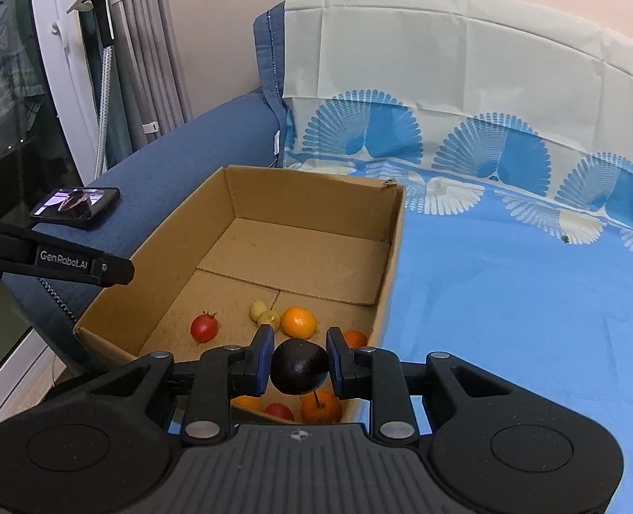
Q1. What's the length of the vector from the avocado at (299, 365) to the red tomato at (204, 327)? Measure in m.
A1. I'd say 0.280 meters.

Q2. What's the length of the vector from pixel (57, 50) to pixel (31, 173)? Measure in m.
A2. I'd say 0.836 meters.

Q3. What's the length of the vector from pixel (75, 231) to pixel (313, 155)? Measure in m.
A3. I'd say 0.548 meters.

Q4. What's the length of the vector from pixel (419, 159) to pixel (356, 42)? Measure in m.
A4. I'd say 0.289 meters.

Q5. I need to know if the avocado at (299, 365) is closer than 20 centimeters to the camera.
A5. yep

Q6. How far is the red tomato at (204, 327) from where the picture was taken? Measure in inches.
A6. Roughly 14.4 inches.

